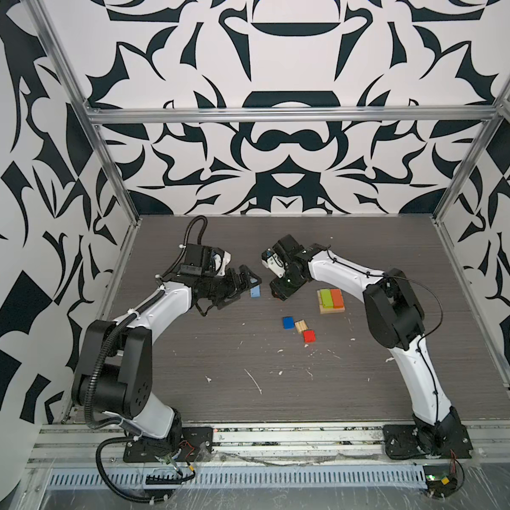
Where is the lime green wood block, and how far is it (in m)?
(325, 293), 0.992 m
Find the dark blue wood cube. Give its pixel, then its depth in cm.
(288, 323), 94.3 cm
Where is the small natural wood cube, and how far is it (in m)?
(301, 325), 0.935 m
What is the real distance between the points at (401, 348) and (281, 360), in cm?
38.6
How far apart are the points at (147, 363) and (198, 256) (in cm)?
29.1
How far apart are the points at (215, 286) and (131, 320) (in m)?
0.296
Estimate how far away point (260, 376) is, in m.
0.860
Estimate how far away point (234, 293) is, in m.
0.802
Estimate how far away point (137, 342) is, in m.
0.459
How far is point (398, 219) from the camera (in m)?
1.262
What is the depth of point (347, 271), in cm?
66.7
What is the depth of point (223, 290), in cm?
80.1
